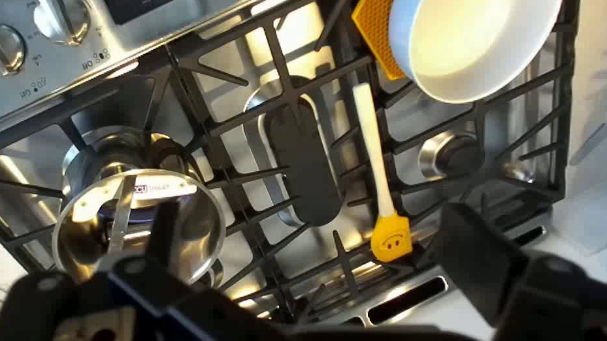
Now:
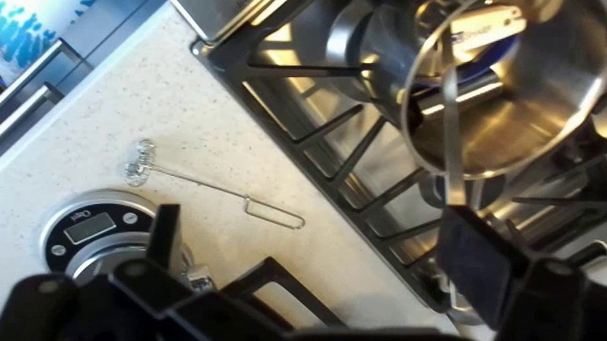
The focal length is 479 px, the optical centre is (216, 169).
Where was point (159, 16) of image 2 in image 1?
out of view
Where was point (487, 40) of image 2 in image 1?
[162, 195]
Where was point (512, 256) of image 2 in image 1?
on the gripper
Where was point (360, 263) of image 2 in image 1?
out of view
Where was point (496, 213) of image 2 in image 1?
hidden
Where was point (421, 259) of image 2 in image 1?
out of view
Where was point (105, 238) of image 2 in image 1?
out of view
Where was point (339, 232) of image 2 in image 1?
hidden
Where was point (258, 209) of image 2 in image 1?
out of view
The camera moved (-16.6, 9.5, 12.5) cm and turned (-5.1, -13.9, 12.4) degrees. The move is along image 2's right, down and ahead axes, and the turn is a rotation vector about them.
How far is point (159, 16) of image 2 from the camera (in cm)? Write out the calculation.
Same point in image 1: out of view, so can't triangulate
Depth by eye ≈ 44.0 cm
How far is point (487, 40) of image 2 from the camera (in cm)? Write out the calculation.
Same point in image 1: (162, 195)
Lens distortion: small
With the camera's turn undone = (162, 195) rotated by (5.1, 13.9, -12.4) degrees = (280, 151)
Parallax in x = 280 - 487 = -207 px
Pixels from centre = 280 - 216 = 64 px
Depth = (focal length × move right - pixels from centre × move ahead) / parallax = (479 × (-16.6) - 64 × 12.5) / (-207) = (-7951.4 - 800) / (-207) = -8751.4 / (-207) = 42.3 cm
